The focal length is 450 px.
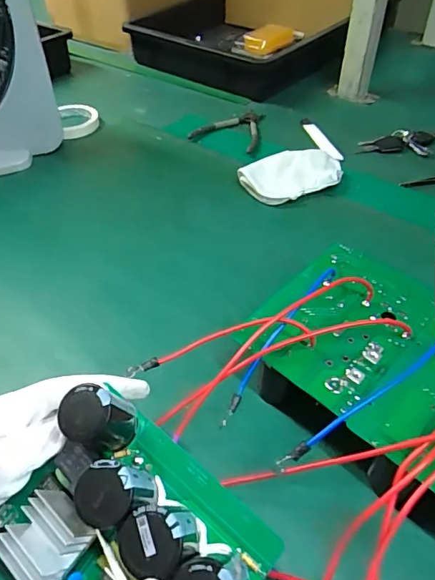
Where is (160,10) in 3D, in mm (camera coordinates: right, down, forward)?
(-124, -608, 960)

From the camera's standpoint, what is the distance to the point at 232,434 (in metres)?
0.365

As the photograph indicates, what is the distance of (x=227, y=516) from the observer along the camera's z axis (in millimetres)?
285

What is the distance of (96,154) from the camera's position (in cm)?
68.4

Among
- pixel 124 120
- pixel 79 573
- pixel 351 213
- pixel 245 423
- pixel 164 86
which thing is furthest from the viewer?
pixel 164 86

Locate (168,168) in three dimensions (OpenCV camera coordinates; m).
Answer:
(-0.071, -0.177, 0.650)

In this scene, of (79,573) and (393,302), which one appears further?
(393,302)

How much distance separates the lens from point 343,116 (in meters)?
0.795

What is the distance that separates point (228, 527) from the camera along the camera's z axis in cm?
28.2

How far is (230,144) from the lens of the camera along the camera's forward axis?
0.689 m

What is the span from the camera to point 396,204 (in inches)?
22.69

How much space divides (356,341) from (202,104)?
58.1 cm

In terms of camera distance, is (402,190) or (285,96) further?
(285,96)

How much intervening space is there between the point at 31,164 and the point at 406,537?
2.121 ft

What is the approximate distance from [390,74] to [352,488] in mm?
869

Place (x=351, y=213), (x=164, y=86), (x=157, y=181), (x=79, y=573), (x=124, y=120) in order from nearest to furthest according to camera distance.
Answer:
(x=79, y=573), (x=351, y=213), (x=157, y=181), (x=124, y=120), (x=164, y=86)

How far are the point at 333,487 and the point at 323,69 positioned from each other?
30.41 inches

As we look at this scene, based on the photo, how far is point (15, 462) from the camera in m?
0.288

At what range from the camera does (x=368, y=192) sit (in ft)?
1.998

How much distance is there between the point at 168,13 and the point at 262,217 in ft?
2.217

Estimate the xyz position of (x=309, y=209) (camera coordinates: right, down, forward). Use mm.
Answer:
(117, -102, 580)

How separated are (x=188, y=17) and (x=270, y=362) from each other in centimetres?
95.1

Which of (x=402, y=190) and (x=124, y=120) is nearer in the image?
(x=402, y=190)
